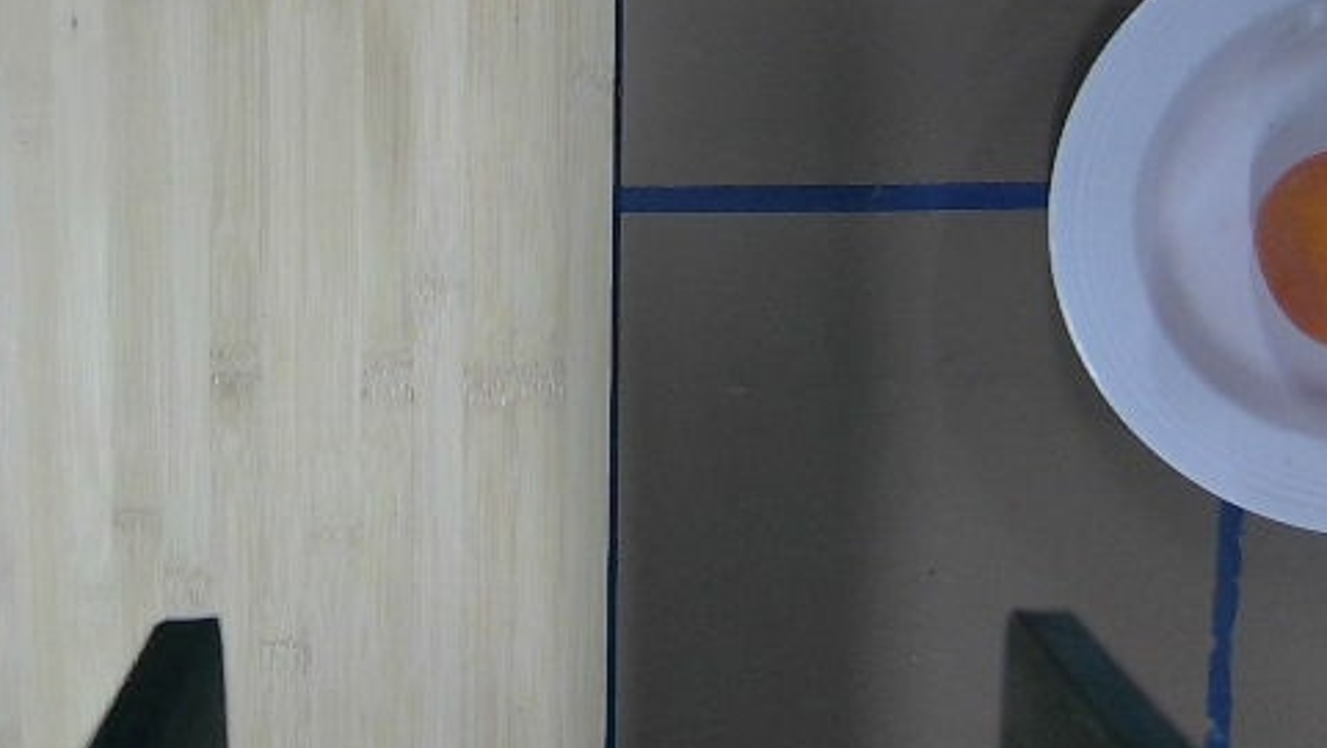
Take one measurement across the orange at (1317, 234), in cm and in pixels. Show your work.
True size ≈ 6.7 cm
Edges: (1317, 155), (1317, 338)
Apparent size = 338 − 155 = 183 px
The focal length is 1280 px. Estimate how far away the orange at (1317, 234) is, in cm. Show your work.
Depth = focal length × true size / apparent size = 1280 × 6.7 / 183 = 46.9 cm
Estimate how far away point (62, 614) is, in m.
0.498
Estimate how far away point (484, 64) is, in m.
0.473
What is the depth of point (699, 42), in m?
0.479
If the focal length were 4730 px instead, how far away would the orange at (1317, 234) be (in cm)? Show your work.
Depth = focal length × true size / apparent size = 4730 × 6.7 / 183 = 173.2 cm
